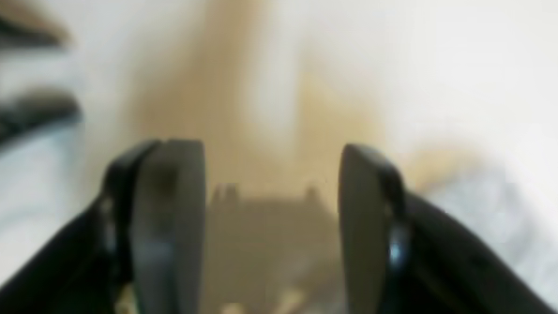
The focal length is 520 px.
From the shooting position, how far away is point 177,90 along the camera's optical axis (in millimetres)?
274

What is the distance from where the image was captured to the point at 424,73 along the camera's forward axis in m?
0.228

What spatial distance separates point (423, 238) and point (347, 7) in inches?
7.30

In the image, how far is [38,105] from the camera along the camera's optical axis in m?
0.304

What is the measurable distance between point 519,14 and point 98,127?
21.4 cm

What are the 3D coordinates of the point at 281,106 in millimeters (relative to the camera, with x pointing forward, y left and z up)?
(250, -1, 23)

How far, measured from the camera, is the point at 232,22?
272 millimetres

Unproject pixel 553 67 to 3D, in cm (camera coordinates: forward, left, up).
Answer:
(21.0, -10.8, 3.4)

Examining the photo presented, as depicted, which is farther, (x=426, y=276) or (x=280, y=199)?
(x=280, y=199)

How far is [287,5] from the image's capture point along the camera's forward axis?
0.858 ft

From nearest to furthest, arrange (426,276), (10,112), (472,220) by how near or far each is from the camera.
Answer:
1. (426,276)
2. (472,220)
3. (10,112)

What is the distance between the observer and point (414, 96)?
227 millimetres

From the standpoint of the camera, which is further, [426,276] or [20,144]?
[20,144]

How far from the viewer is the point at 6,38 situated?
0.300 meters

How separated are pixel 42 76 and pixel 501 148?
0.840ft

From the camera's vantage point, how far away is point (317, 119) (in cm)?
24.1

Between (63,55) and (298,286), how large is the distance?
19.9 cm

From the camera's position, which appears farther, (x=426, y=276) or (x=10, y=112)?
(x=10, y=112)

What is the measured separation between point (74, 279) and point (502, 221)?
0.569ft

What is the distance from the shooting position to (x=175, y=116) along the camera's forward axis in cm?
27.0

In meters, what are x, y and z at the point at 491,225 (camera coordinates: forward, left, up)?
(0.202, -0.084, -0.027)

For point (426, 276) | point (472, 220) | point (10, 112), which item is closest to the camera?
point (426, 276)

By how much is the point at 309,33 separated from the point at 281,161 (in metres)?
0.063
